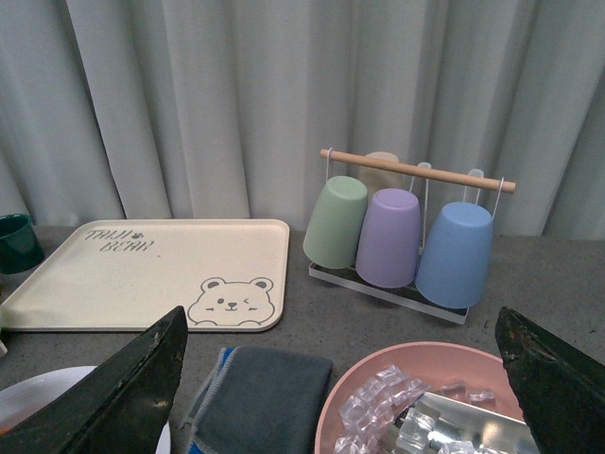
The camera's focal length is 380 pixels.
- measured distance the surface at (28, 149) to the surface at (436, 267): 681mm
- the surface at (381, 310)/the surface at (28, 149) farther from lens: the surface at (28, 149)
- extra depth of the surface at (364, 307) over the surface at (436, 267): 88mm
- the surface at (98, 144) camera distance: 625mm
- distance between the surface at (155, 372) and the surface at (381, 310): 457mm
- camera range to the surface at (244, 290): 541mm
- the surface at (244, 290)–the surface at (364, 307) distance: 171mm
